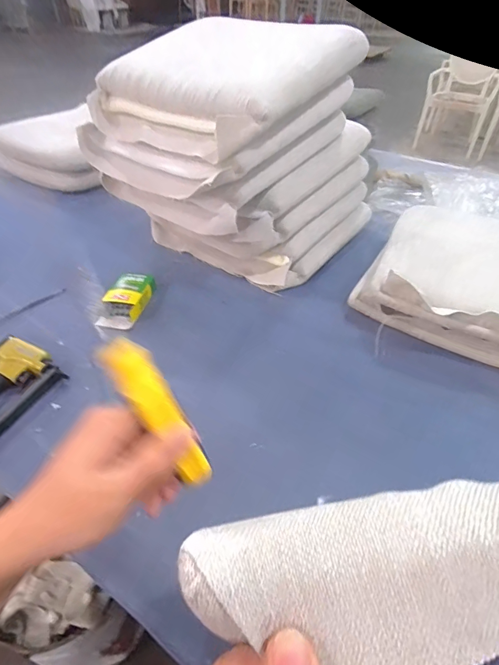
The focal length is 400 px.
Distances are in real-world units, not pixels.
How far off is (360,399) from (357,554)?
563 millimetres

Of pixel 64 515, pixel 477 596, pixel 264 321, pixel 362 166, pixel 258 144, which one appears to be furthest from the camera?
pixel 362 166

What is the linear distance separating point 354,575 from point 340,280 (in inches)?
33.91

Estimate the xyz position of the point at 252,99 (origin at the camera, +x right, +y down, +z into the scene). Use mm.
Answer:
(5, -387, 670)

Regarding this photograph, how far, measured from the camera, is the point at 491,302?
0.711 metres

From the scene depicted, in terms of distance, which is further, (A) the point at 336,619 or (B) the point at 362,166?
(B) the point at 362,166

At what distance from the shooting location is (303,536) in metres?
0.165

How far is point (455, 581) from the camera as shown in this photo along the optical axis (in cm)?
14.8

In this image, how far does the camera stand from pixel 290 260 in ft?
2.997

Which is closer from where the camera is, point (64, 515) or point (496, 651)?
point (496, 651)

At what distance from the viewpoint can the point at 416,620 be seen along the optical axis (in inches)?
5.87

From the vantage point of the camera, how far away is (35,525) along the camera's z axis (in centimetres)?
27.1

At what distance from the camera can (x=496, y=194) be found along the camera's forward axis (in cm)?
152.4

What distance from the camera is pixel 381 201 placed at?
164.1 cm

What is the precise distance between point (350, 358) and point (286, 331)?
136 mm

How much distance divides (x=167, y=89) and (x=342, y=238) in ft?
1.710

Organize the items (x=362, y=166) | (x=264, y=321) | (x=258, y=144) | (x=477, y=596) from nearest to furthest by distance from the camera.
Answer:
(x=477, y=596)
(x=258, y=144)
(x=264, y=321)
(x=362, y=166)

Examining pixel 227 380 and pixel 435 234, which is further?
pixel 435 234

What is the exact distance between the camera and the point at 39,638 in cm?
82.1

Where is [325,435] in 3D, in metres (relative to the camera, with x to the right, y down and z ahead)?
(0.120, 0.162, 0.637)

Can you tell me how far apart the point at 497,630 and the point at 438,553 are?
1.33 inches

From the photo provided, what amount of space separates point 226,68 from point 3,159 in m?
1.030

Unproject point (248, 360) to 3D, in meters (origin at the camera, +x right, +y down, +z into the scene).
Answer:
(-0.002, 0.052, 0.746)
